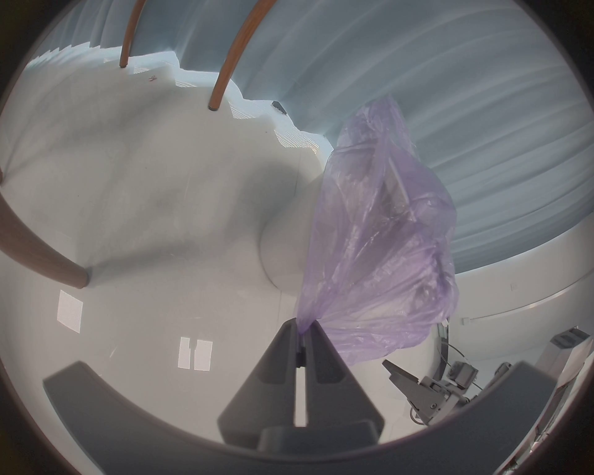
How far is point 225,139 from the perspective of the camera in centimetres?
30.8

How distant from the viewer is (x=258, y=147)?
0.361 m

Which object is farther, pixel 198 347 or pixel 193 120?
pixel 193 120

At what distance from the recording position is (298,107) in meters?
0.391

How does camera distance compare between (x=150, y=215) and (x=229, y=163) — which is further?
(x=229, y=163)

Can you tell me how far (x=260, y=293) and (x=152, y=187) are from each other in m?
0.251

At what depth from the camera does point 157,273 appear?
173 millimetres

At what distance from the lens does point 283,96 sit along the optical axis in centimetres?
39.8

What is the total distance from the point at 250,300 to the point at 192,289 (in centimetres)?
9.1

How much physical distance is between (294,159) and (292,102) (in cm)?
18.4

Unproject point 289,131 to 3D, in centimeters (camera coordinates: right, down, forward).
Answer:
(-2.4, -34.5, 46.4)

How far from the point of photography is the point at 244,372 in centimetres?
19.5

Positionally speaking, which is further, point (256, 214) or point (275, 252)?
point (256, 214)

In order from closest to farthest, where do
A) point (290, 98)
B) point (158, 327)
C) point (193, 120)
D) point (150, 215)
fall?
point (158, 327) < point (150, 215) < point (193, 120) < point (290, 98)

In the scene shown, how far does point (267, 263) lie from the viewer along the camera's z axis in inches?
10.62

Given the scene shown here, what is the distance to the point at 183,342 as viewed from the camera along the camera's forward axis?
16.4 cm

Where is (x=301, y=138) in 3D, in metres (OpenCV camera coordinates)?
(0.016, -0.341, 0.497)

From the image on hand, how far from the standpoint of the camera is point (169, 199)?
0.209 metres

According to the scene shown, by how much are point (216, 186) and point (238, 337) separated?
10.21 inches

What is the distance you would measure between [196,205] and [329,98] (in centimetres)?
41.3

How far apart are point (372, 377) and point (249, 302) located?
44.7 centimetres

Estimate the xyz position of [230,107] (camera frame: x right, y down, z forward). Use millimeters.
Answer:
(-178, -350, 339)

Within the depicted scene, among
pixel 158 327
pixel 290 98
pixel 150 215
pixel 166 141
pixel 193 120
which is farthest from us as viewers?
pixel 290 98
